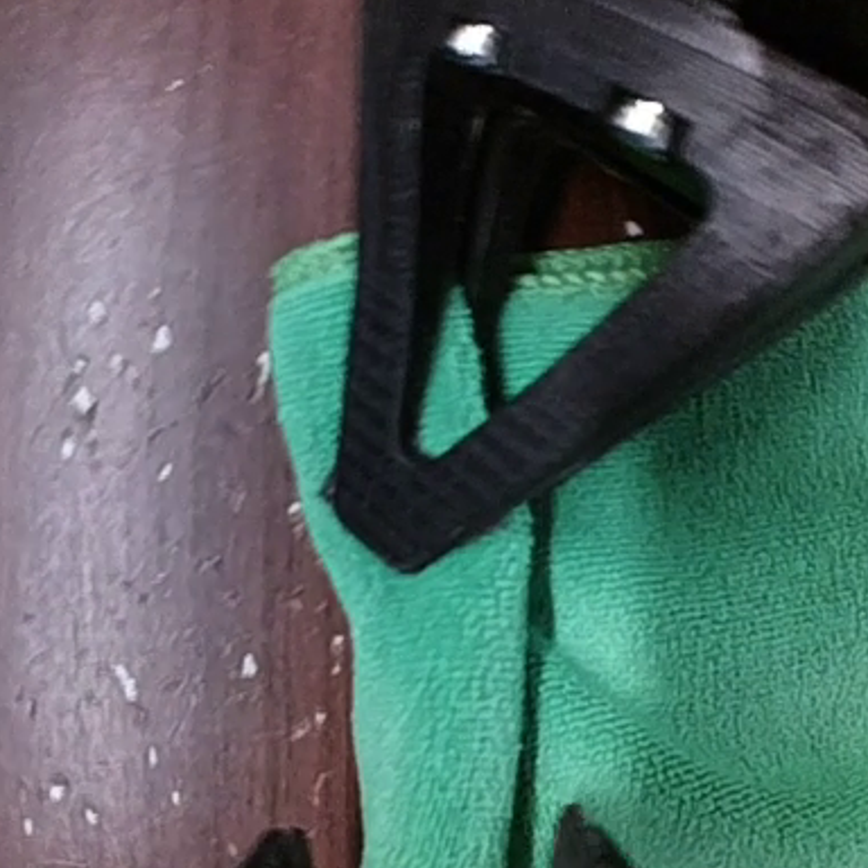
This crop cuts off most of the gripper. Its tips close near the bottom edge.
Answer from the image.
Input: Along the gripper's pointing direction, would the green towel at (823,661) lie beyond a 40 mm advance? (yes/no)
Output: No
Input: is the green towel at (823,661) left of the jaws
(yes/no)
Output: No
